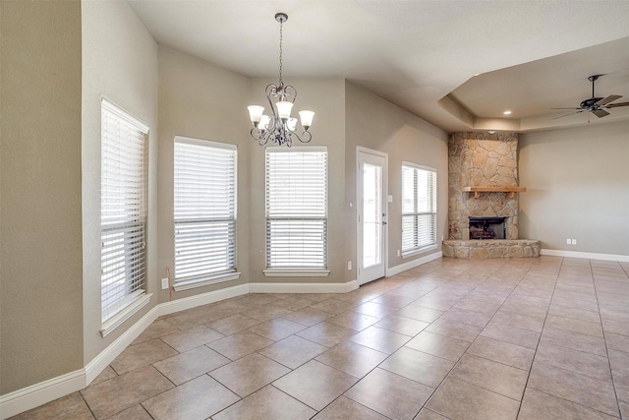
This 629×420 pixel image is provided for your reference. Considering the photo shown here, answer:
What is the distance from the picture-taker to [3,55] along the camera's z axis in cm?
190

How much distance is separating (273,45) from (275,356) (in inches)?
129

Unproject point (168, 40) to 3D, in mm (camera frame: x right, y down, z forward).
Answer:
(-1639, -1898, 3441)

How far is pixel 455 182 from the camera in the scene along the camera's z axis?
25.7 ft

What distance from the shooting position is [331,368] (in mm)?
2424

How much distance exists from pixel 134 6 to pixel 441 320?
176 inches

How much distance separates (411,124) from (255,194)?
12.0ft

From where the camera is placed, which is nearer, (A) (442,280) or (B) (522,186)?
(A) (442,280)

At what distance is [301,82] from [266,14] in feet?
4.97

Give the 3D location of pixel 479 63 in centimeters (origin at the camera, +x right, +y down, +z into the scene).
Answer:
(210, -187, 392)

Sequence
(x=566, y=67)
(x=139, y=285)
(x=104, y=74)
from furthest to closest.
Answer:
(x=566, y=67)
(x=139, y=285)
(x=104, y=74)

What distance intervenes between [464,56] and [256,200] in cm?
326

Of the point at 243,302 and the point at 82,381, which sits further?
the point at 243,302

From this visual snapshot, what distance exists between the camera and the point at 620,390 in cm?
213

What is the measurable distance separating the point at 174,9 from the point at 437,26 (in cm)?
258

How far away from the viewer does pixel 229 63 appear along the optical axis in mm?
3959

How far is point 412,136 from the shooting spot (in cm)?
625

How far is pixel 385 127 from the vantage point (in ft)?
17.7

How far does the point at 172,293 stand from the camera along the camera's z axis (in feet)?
12.1

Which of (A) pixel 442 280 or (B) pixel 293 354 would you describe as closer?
(B) pixel 293 354

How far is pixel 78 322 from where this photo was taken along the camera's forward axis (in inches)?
85.1

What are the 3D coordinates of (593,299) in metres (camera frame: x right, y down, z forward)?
(3.76, 1.21, 4.14)

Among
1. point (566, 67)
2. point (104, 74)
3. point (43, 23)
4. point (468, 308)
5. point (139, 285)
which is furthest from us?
point (566, 67)
